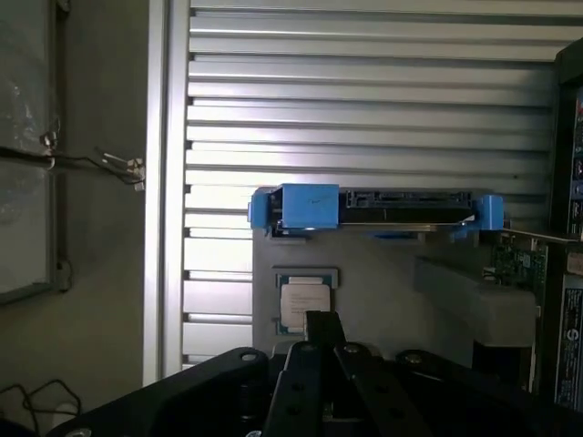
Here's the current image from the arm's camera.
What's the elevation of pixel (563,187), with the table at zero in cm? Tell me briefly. Measured up from the table, pixel (563,187) is at 2 cm.
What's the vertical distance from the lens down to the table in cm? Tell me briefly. The lens's height over the table is 33 cm.
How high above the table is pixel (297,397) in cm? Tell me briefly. Measured up from the table, pixel (297,397) is at 25 cm.
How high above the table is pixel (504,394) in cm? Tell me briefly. Pixel (504,394) is 24 cm above the table.
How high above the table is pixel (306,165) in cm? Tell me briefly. Relative to the table, the height of pixel (306,165) is 0 cm.
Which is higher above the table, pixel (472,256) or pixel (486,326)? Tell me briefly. Of pixel (472,256) and pixel (486,326), pixel (486,326) is higher.
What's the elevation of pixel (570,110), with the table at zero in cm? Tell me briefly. Measured up from the table, pixel (570,110) is at 2 cm.
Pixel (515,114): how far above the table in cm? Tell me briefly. Relative to the table, the height of pixel (515,114) is 0 cm.
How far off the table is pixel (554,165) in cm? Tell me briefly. Pixel (554,165) is 2 cm above the table.
